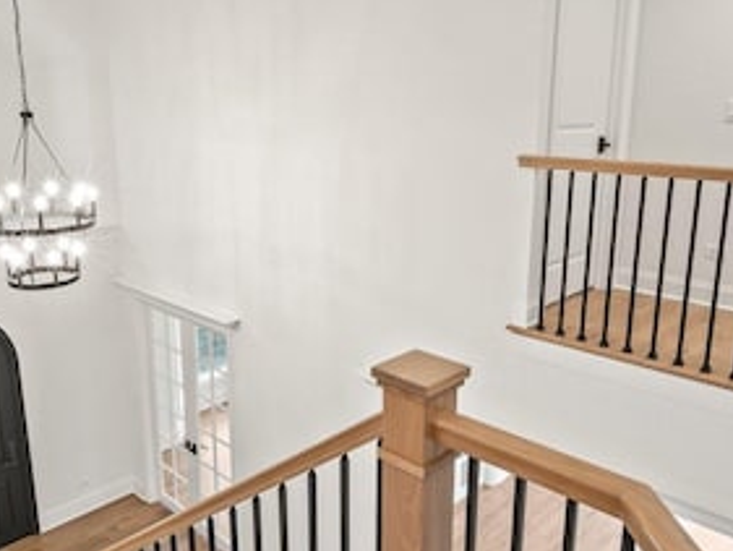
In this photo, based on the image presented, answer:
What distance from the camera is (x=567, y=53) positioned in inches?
142

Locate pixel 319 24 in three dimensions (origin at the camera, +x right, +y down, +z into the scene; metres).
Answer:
(-0.29, -1.52, 4.09)

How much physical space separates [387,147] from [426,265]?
71cm

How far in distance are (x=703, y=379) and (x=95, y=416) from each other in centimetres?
556

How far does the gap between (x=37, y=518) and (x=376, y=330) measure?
13.9ft

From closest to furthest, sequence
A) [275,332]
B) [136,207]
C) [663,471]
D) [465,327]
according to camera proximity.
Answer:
[663,471] → [465,327] → [275,332] → [136,207]

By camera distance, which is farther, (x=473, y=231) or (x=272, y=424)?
(x=272, y=424)

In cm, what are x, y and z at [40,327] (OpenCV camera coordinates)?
(-298, 47, 615)

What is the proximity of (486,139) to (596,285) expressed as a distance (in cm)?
135

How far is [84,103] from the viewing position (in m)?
6.11

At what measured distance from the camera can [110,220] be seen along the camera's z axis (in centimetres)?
640

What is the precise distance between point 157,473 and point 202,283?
2.37 m

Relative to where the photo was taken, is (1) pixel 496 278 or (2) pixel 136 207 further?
(2) pixel 136 207

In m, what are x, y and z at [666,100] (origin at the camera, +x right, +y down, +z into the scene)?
(1.77, -1.04, 4.10)

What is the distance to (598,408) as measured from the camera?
3.35m

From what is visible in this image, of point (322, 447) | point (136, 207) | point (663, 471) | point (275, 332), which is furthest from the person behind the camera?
point (136, 207)

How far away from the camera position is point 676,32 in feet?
13.1

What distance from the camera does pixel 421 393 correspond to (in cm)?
151

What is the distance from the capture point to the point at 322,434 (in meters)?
4.82

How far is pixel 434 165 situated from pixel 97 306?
4124 mm

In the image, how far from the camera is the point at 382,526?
66.7 inches

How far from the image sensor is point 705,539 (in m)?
5.78

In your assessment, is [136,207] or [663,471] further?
[136,207]
